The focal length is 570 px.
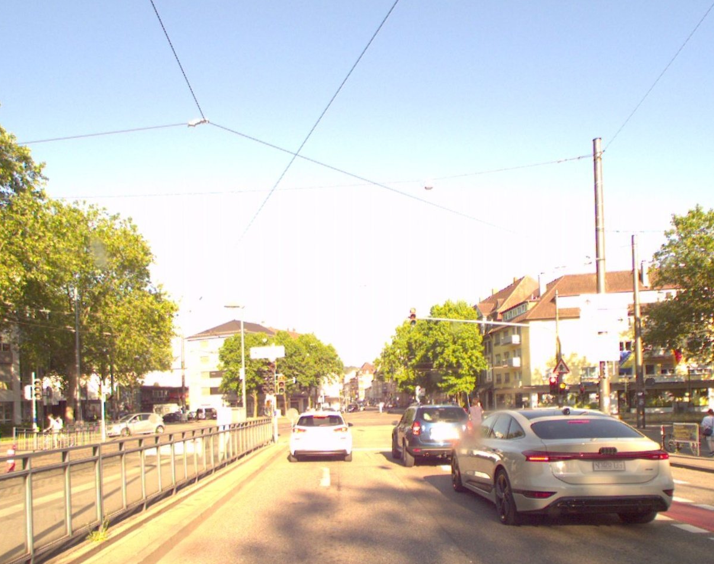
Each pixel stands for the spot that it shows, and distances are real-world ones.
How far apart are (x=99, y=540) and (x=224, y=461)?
7139 mm

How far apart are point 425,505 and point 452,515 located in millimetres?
795

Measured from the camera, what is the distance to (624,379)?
6566cm

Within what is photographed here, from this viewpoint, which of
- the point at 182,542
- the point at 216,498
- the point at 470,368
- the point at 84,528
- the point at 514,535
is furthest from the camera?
the point at 470,368

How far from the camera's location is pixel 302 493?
980 centimetres

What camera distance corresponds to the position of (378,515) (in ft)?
25.3

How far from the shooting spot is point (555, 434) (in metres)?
6.89

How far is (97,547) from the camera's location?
5161mm

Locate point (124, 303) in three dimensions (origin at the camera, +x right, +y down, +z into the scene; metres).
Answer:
(-20.96, 1.88, 50.90)

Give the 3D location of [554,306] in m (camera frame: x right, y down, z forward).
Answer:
(22.80, 3.18, 69.46)

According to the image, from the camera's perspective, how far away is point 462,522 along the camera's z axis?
278 inches

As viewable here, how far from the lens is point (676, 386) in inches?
2538

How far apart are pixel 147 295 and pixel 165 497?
2068 inches

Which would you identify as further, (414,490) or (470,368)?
(470,368)

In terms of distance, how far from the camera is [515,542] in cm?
606

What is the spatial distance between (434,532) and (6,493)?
31.0 feet

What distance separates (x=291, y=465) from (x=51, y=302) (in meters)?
39.8

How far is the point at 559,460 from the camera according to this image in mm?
6497

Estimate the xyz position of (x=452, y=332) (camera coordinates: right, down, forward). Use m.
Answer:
(11.96, 6.53, 74.30)

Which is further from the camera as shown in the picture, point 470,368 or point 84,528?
point 470,368

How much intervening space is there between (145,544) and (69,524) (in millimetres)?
867

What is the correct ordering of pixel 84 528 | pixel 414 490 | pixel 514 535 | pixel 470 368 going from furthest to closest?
pixel 470 368, pixel 414 490, pixel 514 535, pixel 84 528

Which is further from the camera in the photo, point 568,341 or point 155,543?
point 568,341
